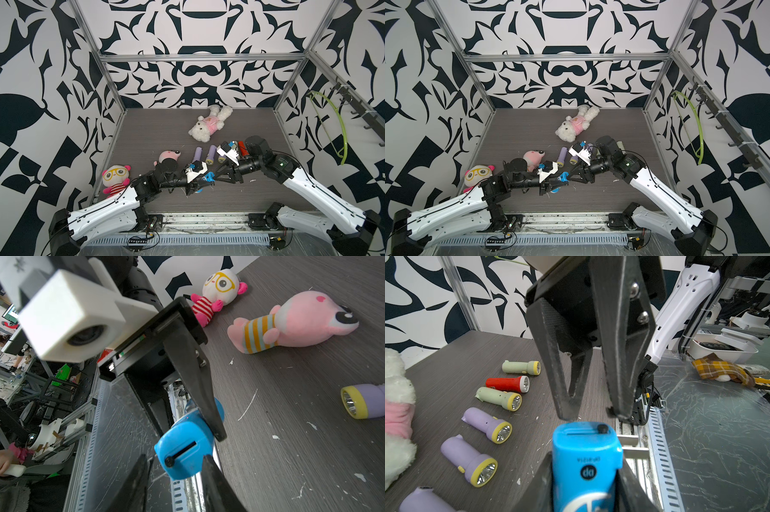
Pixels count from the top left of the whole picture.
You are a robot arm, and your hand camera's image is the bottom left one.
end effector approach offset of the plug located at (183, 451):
8 mm
